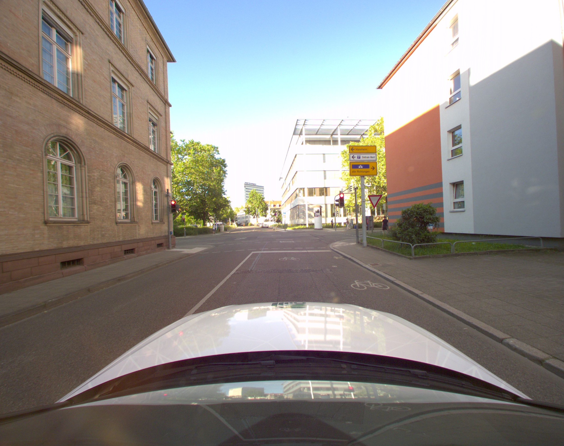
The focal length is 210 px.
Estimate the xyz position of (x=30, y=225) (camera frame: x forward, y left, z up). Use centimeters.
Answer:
(594, 720, -9)

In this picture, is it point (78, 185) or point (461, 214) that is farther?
point (461, 214)

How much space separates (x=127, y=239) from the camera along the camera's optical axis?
33.1 ft

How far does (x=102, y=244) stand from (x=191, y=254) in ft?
13.4

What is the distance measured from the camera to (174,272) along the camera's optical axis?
7.42 meters

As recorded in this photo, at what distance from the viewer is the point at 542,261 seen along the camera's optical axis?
600 centimetres

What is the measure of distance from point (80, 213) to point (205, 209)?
36.9 metres

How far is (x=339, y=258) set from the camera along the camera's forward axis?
29.4 ft

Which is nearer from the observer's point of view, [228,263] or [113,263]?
[228,263]

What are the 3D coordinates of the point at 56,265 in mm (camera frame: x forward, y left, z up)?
(6562, 7127, -1339)

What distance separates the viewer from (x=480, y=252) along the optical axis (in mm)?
7489

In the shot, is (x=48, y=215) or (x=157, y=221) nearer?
(x=48, y=215)

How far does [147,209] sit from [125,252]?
114 inches

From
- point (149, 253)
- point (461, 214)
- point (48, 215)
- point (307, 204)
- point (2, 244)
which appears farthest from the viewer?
point (307, 204)

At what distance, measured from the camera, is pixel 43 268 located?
20.3 feet

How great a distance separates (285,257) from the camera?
9.33 metres

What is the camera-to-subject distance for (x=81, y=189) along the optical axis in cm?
775

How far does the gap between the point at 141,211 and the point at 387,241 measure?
13074mm

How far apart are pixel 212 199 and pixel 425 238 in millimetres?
44035

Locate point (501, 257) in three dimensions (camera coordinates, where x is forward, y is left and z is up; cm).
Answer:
(670, -685, -113)

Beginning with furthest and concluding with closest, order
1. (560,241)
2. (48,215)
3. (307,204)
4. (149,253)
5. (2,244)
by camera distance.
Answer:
(307,204) → (149,253) → (560,241) → (48,215) → (2,244)

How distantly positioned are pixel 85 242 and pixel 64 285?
2.55 metres

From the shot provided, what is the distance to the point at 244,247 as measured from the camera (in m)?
13.6
